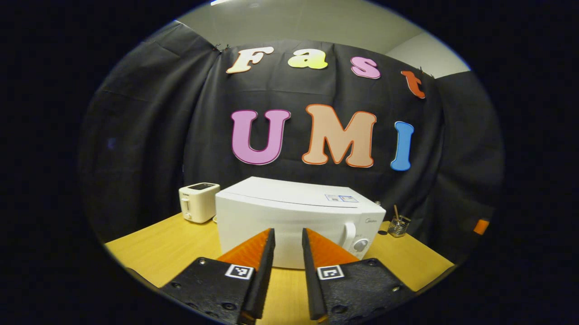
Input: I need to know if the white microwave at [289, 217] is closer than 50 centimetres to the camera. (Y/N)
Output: Y
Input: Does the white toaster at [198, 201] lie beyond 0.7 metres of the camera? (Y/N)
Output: N
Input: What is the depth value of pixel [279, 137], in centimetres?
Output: about 62.5 centimetres
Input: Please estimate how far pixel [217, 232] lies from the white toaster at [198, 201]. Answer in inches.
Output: about 6.2 inches
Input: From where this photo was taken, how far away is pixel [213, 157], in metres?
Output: about 0.686 metres
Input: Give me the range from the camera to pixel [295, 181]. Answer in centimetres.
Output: about 62.7 centimetres
